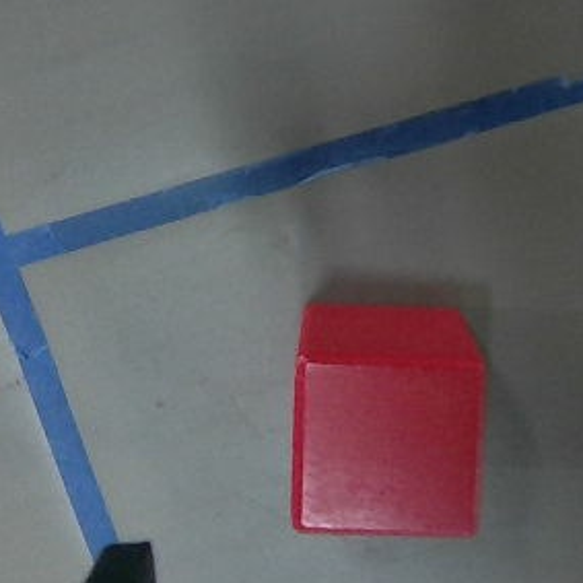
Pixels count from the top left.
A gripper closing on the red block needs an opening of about 5 cm.
